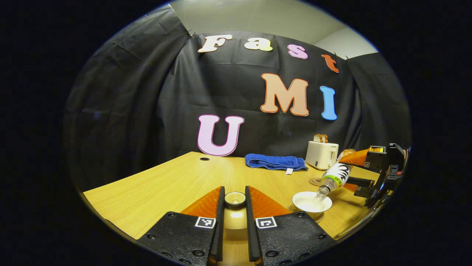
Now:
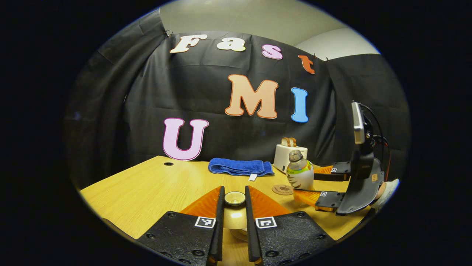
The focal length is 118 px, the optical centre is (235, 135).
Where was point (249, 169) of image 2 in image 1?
[284, 164]
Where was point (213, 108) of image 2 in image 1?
[248, 105]
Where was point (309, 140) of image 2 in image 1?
[338, 137]
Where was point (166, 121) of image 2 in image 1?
[200, 117]
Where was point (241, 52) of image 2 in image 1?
[269, 52]
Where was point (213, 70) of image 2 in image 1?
[245, 69]
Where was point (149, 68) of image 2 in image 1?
[179, 66]
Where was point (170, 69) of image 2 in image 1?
[201, 67]
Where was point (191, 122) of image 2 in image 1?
[227, 119]
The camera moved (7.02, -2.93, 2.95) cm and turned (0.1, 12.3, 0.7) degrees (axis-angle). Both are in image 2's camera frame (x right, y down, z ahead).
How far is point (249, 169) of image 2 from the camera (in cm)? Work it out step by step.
In image 1: (284, 164)
Lens distortion: too large to triangulate
Depth by eye ≈ 61.8 cm
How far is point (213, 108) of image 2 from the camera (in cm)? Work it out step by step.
In image 1: (248, 105)
Lens distortion: small
Corrected for the turn = (248, 105) rotated by (-0.1, -12.3, -0.7) degrees = (222, 105)
Parallax in x = 222 - 213 = 9 px, too small to triangulate
Depth by eye ≈ 81.7 cm
